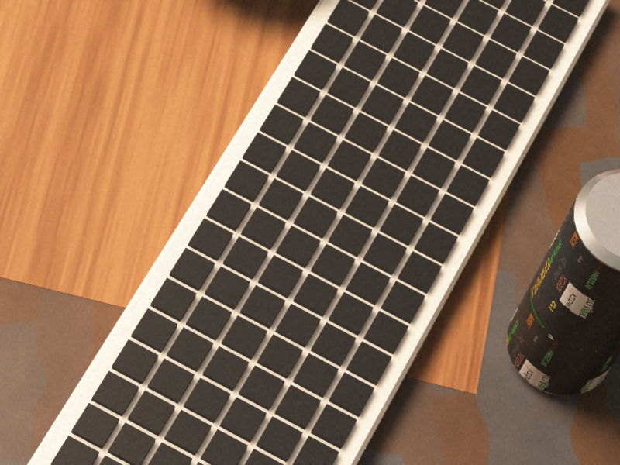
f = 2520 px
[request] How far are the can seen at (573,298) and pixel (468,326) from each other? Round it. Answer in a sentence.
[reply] The distance is about 0.1 meters.
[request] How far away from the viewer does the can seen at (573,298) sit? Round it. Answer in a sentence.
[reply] The depth is 1.1 meters.
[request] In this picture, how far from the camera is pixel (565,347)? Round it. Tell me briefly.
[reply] Looks like 1.2 meters.
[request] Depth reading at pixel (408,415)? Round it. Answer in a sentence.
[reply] It's about 1.2 meters away.
